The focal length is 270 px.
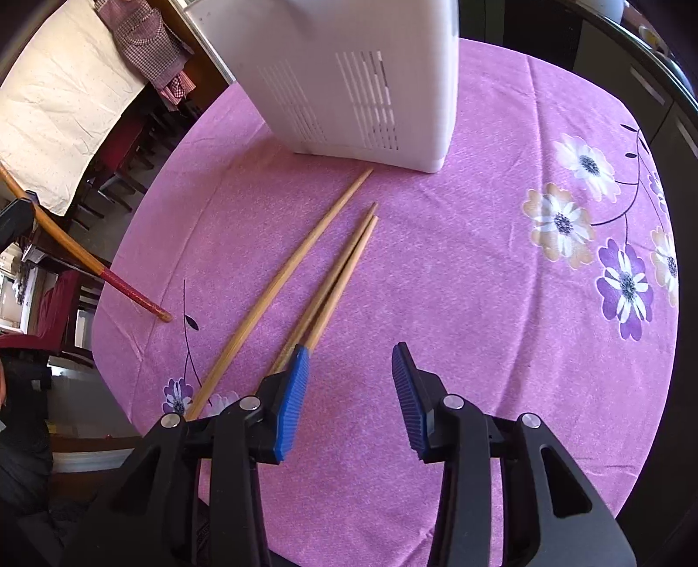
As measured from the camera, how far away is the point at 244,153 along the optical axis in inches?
8.98

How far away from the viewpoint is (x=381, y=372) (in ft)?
0.472

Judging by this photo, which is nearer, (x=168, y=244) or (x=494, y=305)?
(x=494, y=305)

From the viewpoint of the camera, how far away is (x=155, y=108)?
4.421 feet

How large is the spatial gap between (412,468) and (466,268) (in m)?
0.121

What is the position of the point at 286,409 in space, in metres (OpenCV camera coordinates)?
(-0.019, 0.040, 0.080)

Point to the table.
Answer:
[480, 305]

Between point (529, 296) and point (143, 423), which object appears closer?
point (529, 296)

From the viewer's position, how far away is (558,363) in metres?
0.117

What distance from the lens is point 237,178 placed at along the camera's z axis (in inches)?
8.59

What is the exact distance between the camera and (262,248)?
0.187m

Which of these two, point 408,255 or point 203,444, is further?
point 408,255

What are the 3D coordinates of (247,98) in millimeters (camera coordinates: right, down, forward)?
(-129, -246, 269)

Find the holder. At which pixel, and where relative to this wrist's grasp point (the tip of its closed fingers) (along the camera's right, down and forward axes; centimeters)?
(349, 79), offset (0.0, -14.7, -1.9)

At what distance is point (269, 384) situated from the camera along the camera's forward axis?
0.300 feet

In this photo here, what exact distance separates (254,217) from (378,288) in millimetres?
115

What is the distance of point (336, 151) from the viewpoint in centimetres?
18.5

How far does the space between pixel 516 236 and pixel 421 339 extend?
0.091 metres

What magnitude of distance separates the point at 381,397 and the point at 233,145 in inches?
10.76
